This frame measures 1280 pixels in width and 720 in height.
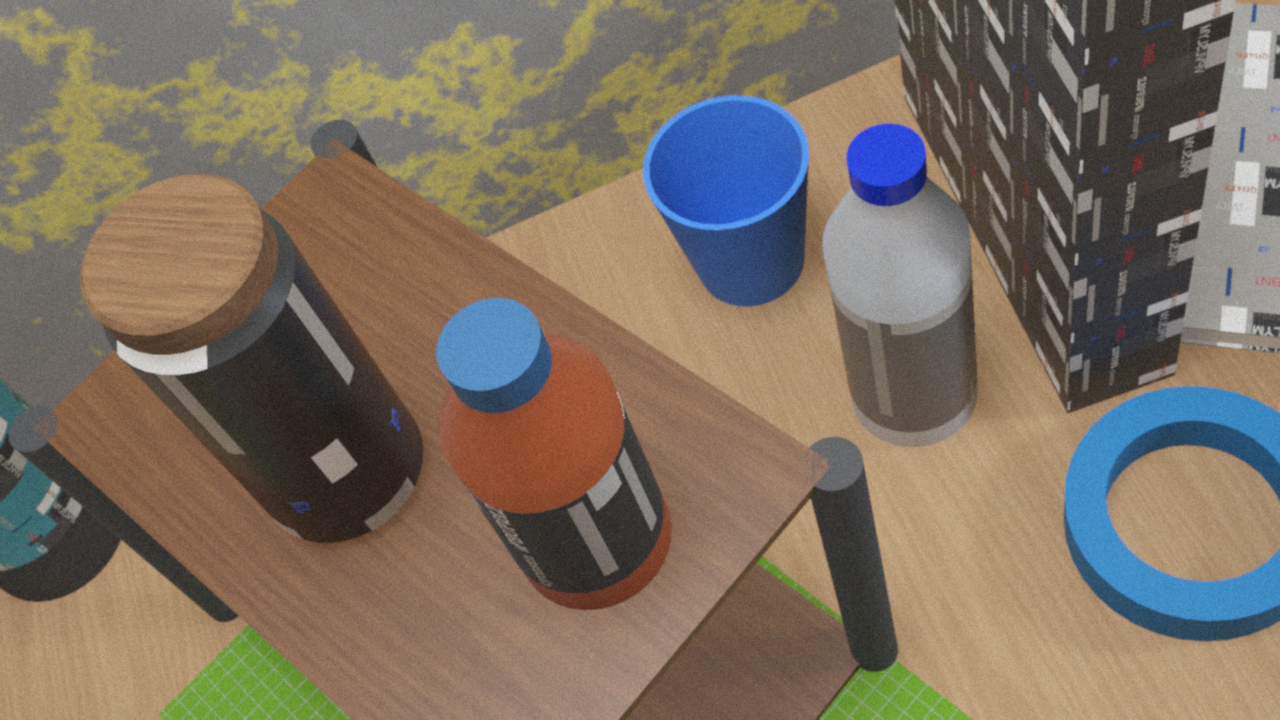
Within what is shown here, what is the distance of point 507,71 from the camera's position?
1.055 meters

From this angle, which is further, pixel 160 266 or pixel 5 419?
pixel 5 419

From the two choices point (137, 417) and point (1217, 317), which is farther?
point (1217, 317)

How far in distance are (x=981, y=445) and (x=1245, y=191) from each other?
0.180m

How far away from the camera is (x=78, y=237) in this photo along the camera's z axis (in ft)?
3.385

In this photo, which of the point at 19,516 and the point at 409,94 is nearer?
the point at 19,516

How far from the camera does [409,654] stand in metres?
0.538

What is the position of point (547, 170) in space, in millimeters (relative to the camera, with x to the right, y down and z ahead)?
(-67, -138, 1146)

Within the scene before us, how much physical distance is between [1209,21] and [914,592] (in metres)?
0.288

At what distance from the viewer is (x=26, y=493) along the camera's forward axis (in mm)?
733

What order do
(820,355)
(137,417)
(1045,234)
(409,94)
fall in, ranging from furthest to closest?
(409,94) → (820,355) → (1045,234) → (137,417)

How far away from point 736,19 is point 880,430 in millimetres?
451

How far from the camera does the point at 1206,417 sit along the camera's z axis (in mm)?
692

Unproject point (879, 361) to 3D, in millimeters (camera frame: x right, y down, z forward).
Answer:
(103, 1, 679)

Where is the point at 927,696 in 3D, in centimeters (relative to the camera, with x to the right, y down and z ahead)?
(12.4, 14.5, 67.8)

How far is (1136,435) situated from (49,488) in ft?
1.647

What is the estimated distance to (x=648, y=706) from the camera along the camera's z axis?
69.6cm

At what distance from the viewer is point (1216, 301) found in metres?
0.730

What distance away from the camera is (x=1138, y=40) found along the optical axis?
1.721ft

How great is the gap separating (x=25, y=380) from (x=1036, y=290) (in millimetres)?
742

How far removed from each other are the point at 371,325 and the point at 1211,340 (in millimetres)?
391

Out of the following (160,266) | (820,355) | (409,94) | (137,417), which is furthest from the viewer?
(409,94)

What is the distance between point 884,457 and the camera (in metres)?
0.741
